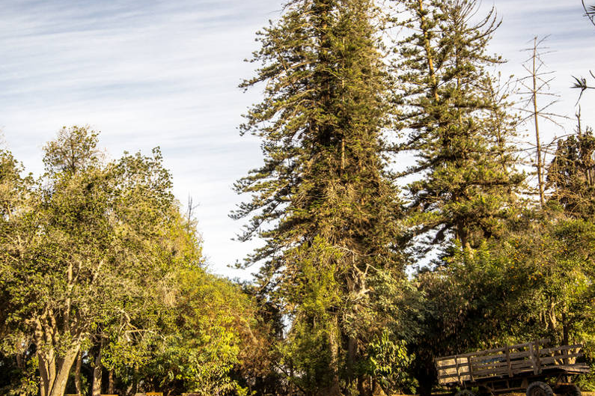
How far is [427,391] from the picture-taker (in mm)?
27133

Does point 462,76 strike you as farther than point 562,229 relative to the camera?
Yes

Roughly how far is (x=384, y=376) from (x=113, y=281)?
420 inches

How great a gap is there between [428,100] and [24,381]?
994 inches

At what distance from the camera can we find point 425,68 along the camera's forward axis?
114 ft

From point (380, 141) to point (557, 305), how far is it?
16.4 metres

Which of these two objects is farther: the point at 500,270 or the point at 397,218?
the point at 397,218

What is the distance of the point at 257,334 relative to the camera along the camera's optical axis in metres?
32.0

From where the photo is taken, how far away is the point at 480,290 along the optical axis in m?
24.0

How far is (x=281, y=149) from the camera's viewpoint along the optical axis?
3259 cm

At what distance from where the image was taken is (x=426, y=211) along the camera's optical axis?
107 ft

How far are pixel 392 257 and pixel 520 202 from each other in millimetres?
8038

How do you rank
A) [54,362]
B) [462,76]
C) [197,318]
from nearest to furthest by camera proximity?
[54,362]
[197,318]
[462,76]

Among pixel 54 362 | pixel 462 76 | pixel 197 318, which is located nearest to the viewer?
pixel 54 362

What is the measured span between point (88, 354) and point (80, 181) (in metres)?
16.4

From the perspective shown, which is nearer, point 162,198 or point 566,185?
point 162,198

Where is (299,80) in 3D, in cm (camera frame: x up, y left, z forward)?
(728, -14, 3357)

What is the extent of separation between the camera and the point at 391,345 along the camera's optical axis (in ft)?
63.1

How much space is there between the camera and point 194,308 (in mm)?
28378

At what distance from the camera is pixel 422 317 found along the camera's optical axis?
2572 cm

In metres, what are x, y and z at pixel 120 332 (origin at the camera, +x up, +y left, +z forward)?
(-5.36, 7.03, 21.59)

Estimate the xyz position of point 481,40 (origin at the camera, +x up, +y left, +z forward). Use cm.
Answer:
(1004, -1169, 3456)

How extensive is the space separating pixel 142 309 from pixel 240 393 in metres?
5.64
